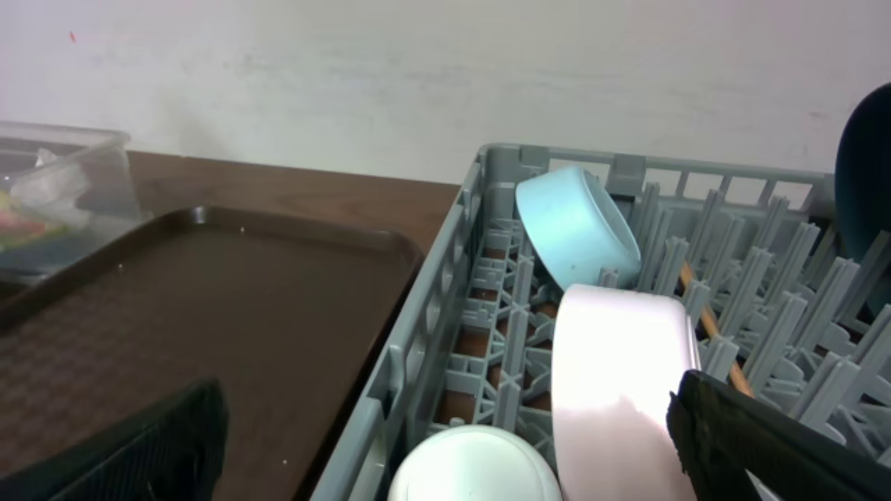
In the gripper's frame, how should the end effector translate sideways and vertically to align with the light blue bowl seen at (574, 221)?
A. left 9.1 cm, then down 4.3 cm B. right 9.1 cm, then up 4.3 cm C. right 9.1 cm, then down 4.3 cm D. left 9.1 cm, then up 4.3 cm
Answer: C
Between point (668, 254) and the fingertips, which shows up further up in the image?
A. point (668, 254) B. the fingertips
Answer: A
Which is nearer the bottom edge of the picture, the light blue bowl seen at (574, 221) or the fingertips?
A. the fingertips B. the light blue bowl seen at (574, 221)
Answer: A
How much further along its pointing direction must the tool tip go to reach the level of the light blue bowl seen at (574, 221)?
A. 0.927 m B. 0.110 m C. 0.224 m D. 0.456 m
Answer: C
